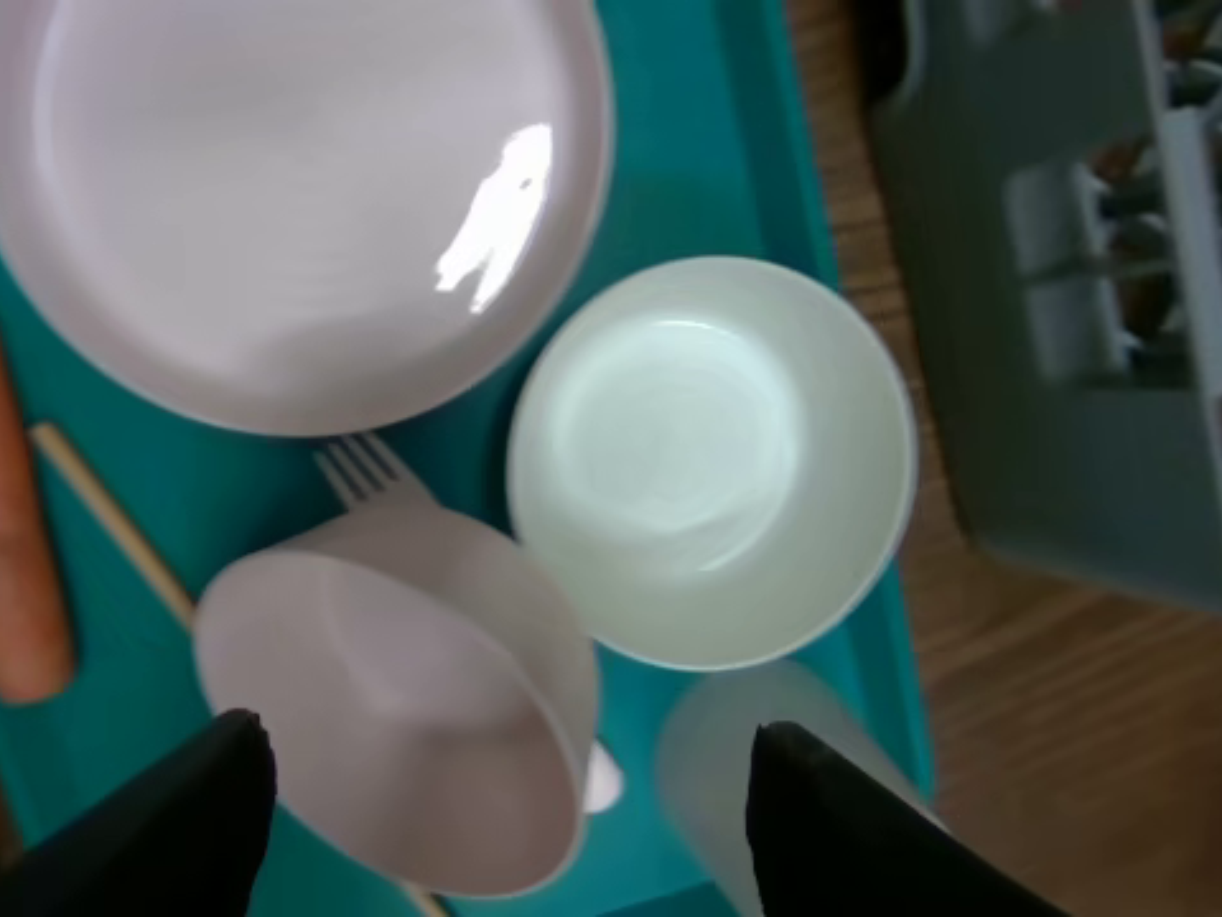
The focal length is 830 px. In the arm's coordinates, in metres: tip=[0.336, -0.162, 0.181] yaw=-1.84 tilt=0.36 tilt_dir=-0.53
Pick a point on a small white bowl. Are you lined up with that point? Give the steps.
Small white bowl: at (711, 462)
Going straight down, the gripper lands at: (463, 529)
Gap right in the picture ~ 0.087 m
Gap up in the picture ~ 0.013 m
Picture right, in the arm's axes = (cos(yaw), sin(yaw)) = (cos(-1.84), sin(-1.84)) = (-0.266, -0.964)
Picture up, in the arm's axes = (-sin(yaw), cos(yaw)) = (0.964, -0.266)
Move = gap right * picture right + gap up * picture up = 0.087 * (-0.266, -0.964) + 0.013 * (0.964, -0.266) = (-0.011, -0.087) m
Goal = tip + move = (0.336, -0.162) + (-0.011, -0.087) = (0.325, -0.249) m
Length of the move = sqrt((-0.011)**2 + (-0.087)**2) = 0.088 m
Lined up (within 0.02 m)? 0.088 >= 0.02, so no
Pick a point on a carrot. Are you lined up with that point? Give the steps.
Carrot: at (11, 599)
Going straight down, the gripper lands at: (463, 529)
Gap right in the picture ~ -0.136 m
Gap up in the picture ~ -0.027 m
Picture right, in the arm's axes = (cos(yaw), sin(yaw)) = (cos(-1.84), sin(-1.84)) = (-0.266, -0.964)
Picture up, in the arm's axes = (-sin(yaw), cos(yaw)) = (0.964, -0.266)
Move = gap right * picture right + gap up * picture up = -0.136 * (-0.266, -0.964) + (-0.027) * (0.964, -0.266) = (0.010, 0.138) m
Goal = tip + move = (0.336, -0.162) + (0.010, 0.138) = (0.346, -0.024) m
Length of the move = sqrt(0.010**2 + 0.138**2) = 0.138 m
Lined up (within 0.02 m)? 0.138 >= 0.02, so no
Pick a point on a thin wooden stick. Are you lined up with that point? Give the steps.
Thin wooden stick: at (49, 441)
Going straight down, the gripper lands at: (463, 529)
Gap right in the picture ~ -0.130 m
Gap up in the picture ~ 0.019 m
Picture right, in the arm's axes = (cos(yaw), sin(yaw)) = (cos(-1.84), sin(-1.84)) = (-0.266, -0.964)
Picture up, in the arm's axes = (-sin(yaw), cos(yaw)) = (0.964, -0.266)
Move = gap right * picture right + gap up * picture up = -0.130 * (-0.266, -0.964) + 0.019 * (0.964, -0.266) = (0.053, 0.120) m
Goal = tip + move = (0.336, -0.162) + (0.053, 0.120) = (0.389, -0.042) m
Length of the move = sqrt(0.053**2 + 0.120**2) = 0.131 m
Lined up (within 0.02 m)? 0.131 >= 0.02, so no
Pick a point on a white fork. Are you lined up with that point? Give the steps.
White fork: at (367, 472)
Going straight down, the gripper lands at: (463, 529)
Gap right in the picture ~ -0.029 m
Gap up in the picture ~ 0.010 m
Picture right, in the arm's axes = (cos(yaw), sin(yaw)) = (cos(-1.84), sin(-1.84)) = (-0.266, -0.964)
Picture up, in the arm's axes = (-sin(yaw), cos(yaw)) = (0.964, -0.266)
Move = gap right * picture right + gap up * picture up = -0.029 * (-0.266, -0.964) + 0.010 * (0.964, -0.266) = (0.017, 0.025) m
Goal = tip + move = (0.336, -0.162) + (0.017, 0.025) = (0.353, -0.137) m
Length of the move = sqrt(0.017**2 + 0.025**2) = 0.030 m
Lined up (within 0.02 m)? 0.030 >= 0.02, so no
